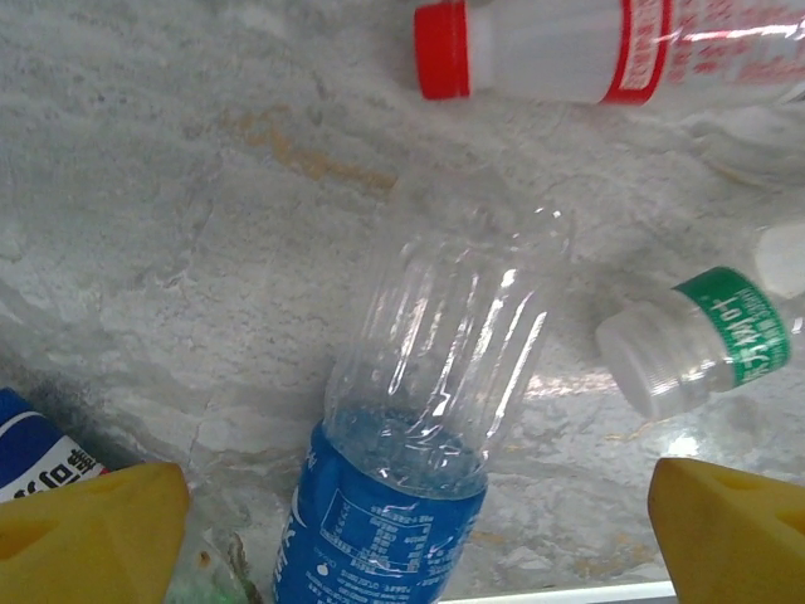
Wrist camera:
From this camera angle, which side of the green-labelled bottle at pixel (705, 340) should you search to find the blue-labelled bottle at pixel (403, 502): right or left?
Left.
Would turning the camera to the left make the green-labelled bottle at pixel (705, 340) drift toward the edge of the frame?
Yes.
For an arm entering from the right edge of the camera's view, which of the red-capped bottle at pixel (565, 50) or the blue-labelled bottle at pixel (403, 502) is first in line?
The red-capped bottle.
